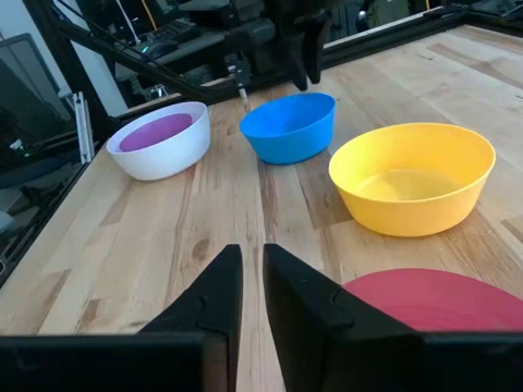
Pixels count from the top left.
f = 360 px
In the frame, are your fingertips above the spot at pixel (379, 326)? Yes.
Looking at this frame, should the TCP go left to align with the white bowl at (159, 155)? yes
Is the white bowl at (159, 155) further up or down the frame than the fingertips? In the frame, the white bowl at (159, 155) appears further up.
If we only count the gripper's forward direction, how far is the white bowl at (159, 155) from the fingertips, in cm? I'd say 37.2 centimeters.
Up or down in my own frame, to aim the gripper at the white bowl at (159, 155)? Shift down.
